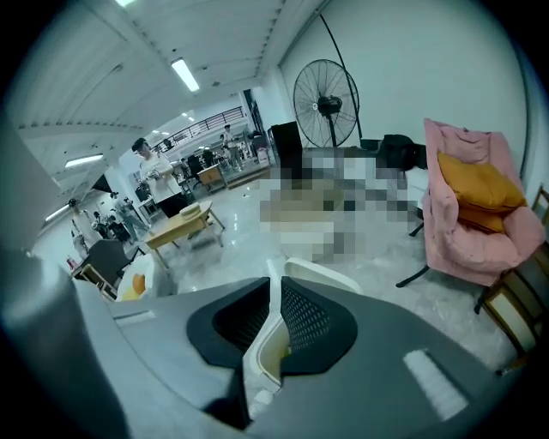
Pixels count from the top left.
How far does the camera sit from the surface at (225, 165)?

about 4439mm

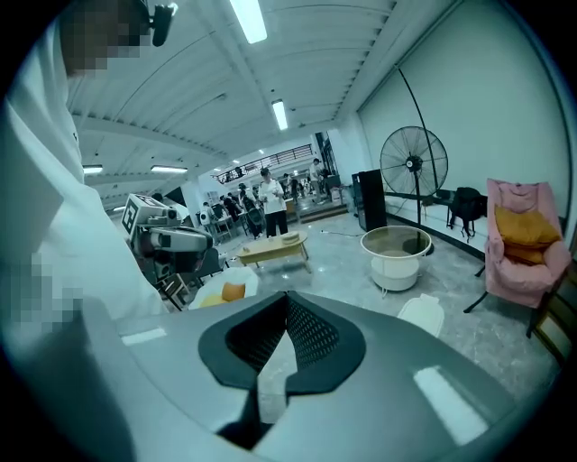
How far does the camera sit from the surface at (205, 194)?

about 4894mm

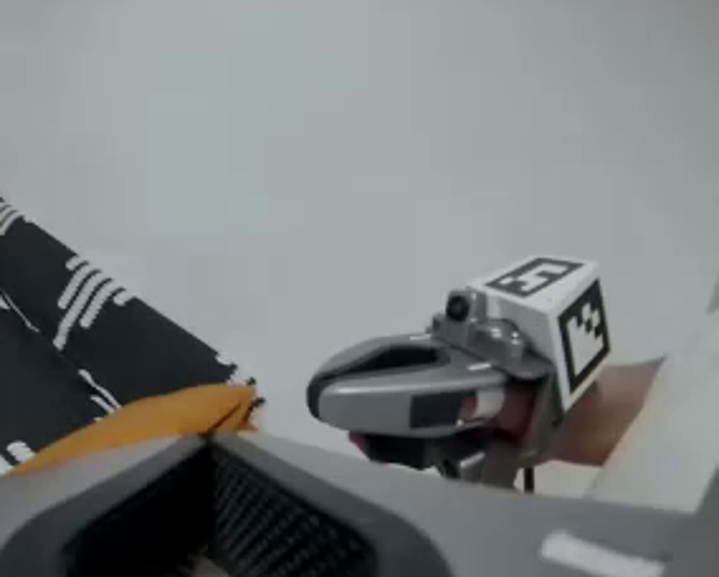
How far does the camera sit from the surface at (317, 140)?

about 1044mm

